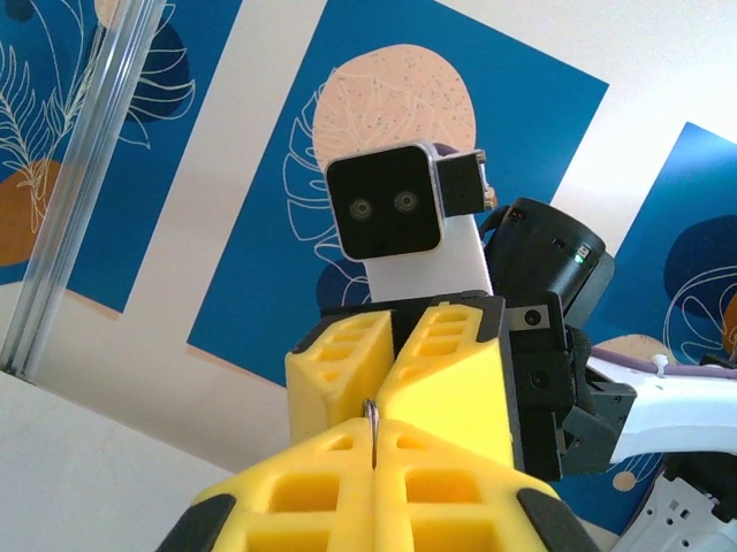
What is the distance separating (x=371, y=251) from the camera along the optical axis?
0.179m

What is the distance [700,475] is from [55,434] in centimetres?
73.6

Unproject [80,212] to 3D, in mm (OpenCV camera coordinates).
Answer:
(-438, -96, 679)

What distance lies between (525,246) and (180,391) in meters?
0.657

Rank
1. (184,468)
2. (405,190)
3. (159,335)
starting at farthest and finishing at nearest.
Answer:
(159,335) → (184,468) → (405,190)

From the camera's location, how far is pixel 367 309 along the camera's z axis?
7.17 inches

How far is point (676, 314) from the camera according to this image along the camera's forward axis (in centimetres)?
68.0

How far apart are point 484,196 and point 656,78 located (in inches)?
25.31

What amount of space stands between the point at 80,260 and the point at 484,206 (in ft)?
2.383

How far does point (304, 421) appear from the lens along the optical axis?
0.111 meters

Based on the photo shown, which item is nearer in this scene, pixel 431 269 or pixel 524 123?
pixel 431 269

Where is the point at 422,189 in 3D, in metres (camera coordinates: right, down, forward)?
(0.019, -0.032, 0.167)

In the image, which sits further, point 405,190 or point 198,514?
point 405,190

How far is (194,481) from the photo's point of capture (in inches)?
24.39

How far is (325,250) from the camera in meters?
0.687

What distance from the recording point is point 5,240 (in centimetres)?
60.6

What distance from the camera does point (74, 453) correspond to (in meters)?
0.576

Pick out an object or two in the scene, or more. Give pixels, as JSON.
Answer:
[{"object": "keyring", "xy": [372, 428]}]
